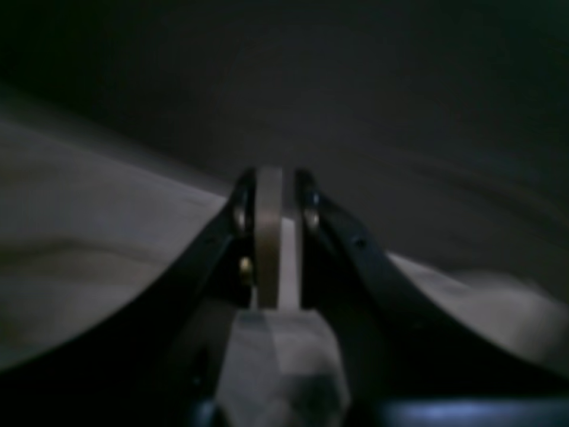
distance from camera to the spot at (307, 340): 0.23 meters.
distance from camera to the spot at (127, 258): 0.21 meters.
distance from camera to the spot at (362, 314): 0.06 meters.
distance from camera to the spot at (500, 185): 0.26 meters.
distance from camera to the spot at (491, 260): 0.26 meters.
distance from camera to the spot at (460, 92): 0.25 meters.
